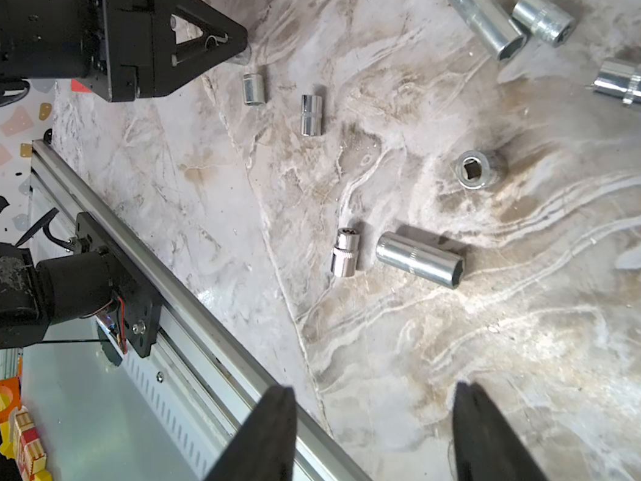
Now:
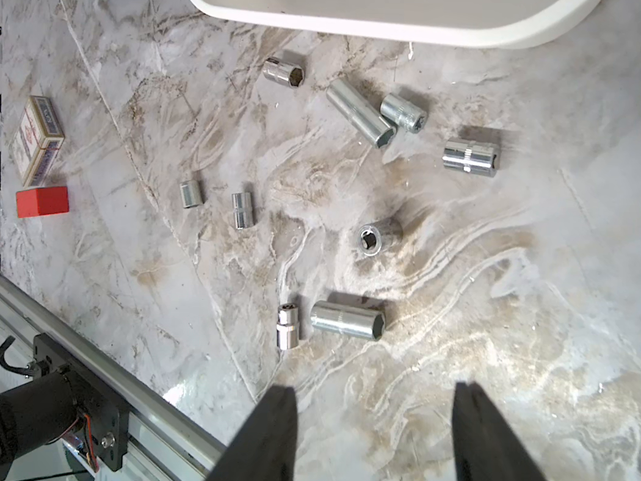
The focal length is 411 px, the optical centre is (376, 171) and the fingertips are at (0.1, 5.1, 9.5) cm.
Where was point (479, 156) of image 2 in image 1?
out of view
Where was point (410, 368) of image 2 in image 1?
[486, 328]
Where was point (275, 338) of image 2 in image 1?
[328, 262]
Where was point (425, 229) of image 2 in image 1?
[539, 171]
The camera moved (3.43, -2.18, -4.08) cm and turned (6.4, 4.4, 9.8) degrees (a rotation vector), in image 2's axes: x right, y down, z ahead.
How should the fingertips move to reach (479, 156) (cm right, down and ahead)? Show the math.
Same point in image 1: out of view, so can't triangulate
Depth: about 20.7 cm
Right of the camera = (x - centre x) * depth / focal length = (479 - 376) * 20.7 / 411 = 5.2 cm
Down from the camera = (y - centre y) * depth / focal length = (156 - 171) * 20.7 / 411 = -0.8 cm
From the fingertips = (right, down, depth) - fingertips = (5.2, -0.8, 20.7) - (0.1, 5.1, 9.5) = (5.1, -5.9, 11.2) cm
Between the fingers? no
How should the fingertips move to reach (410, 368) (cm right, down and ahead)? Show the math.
Same point in image 1: (486, 328)
Lens distortion: small
Corrected for the turn = (486, 328) rotated by (-6.4, -4.4, -9.8) degrees = (487, 360)
Shift in x = 487 - 410 = 77 px
Pixels from centre = 487 - 376 = 111 px
Depth = (focal length * move right - pixels from centre * move ahead) / shift = (411 * 3.43 - 111 * (-4.08)) / 77 = (1409.73 - (-452.88)) / 77 = 1862.61 / 77 = 24.2 cm
Right of the camera: about 2.0 cm
Down from the camera: about 10.8 cm
From the fingertips = (right, down, depth) - fingertips = (2.0, 10.8, 24.2) - (0.1, 5.1, 9.5) = (1.9, 5.7, 14.7) cm
Between the fingers? no
